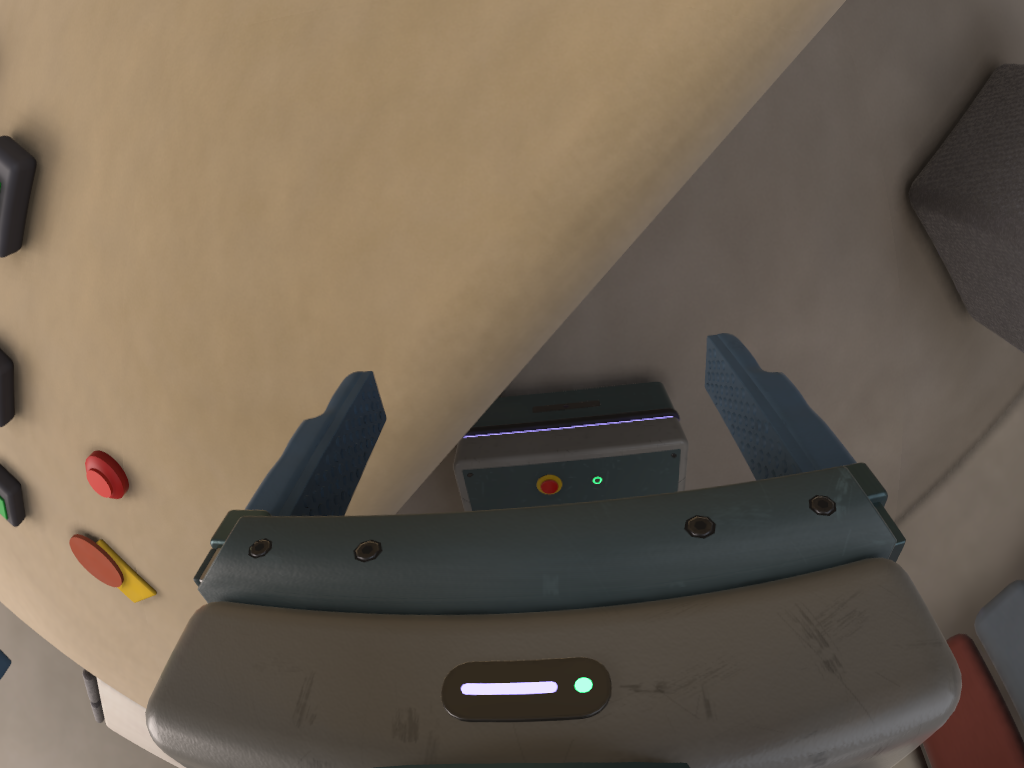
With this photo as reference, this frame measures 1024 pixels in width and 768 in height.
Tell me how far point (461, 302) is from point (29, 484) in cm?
62.0

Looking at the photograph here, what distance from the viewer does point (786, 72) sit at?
0.751m

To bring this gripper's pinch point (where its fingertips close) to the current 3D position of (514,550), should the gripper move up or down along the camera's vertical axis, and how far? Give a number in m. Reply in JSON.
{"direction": "down", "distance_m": 0.026}

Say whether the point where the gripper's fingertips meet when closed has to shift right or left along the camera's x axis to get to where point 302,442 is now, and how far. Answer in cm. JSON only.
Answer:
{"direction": "left", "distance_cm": 6.7}

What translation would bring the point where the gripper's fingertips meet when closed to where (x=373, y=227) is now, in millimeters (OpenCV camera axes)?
(-89, -88, 106)

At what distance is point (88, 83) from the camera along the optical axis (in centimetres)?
21.2

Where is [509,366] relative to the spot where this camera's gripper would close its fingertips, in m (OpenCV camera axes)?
(-0.011, -0.010, 0.182)

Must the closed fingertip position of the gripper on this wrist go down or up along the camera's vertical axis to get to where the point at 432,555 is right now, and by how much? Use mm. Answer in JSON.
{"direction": "down", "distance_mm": 27}

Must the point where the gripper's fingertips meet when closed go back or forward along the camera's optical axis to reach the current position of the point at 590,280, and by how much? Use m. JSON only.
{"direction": "forward", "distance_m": 0.155}

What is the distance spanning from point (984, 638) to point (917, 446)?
71.4 cm

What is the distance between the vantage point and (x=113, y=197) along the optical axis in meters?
0.255

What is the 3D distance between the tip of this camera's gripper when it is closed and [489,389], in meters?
0.193

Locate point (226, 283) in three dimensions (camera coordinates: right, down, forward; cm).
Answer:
(-18.8, -6.6, 28.7)

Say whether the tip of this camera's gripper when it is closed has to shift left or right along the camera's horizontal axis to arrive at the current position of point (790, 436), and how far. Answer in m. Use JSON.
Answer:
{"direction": "right", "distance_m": 0.054}

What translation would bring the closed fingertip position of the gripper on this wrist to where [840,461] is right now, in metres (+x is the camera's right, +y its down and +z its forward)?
(0.061, 0.018, -0.074)

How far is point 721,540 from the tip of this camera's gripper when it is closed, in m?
0.104

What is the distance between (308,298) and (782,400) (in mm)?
271

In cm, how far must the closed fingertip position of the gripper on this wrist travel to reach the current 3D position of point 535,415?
84.7

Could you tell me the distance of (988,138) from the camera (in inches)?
23.95

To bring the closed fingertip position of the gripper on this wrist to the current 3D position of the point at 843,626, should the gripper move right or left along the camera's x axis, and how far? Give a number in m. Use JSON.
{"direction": "right", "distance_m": 0.031}
